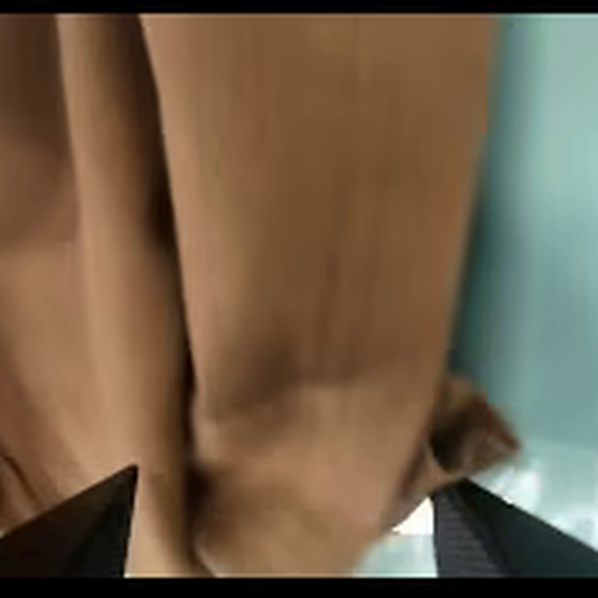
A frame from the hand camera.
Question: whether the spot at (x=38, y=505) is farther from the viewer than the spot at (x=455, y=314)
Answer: yes

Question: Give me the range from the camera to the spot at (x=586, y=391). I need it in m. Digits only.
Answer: 0.152

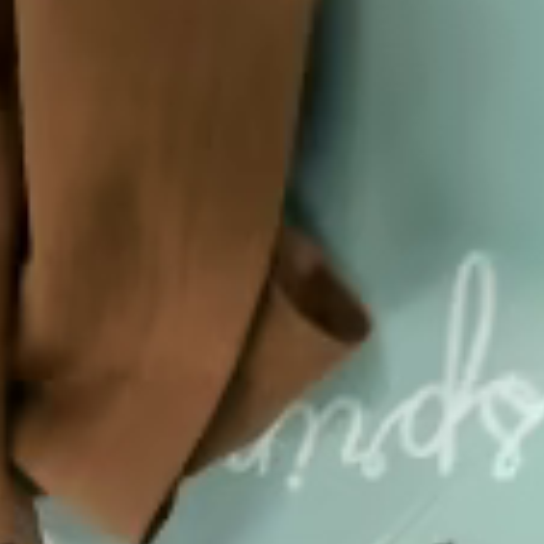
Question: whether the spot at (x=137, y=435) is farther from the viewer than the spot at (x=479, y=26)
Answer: yes

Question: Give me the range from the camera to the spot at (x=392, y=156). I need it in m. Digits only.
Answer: 0.217

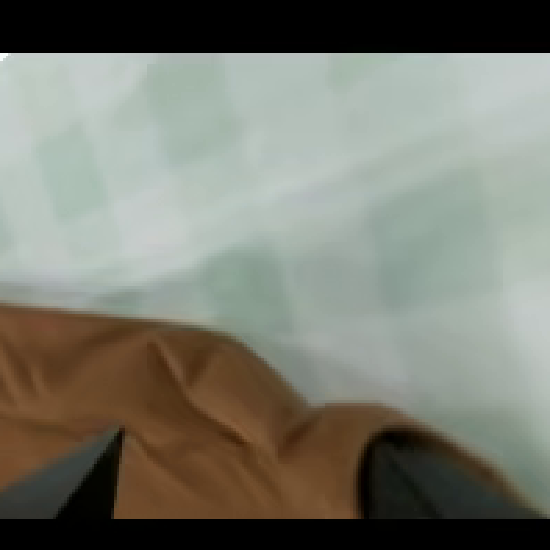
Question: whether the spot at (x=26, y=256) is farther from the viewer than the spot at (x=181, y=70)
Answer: yes

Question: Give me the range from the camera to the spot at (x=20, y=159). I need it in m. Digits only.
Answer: 0.317

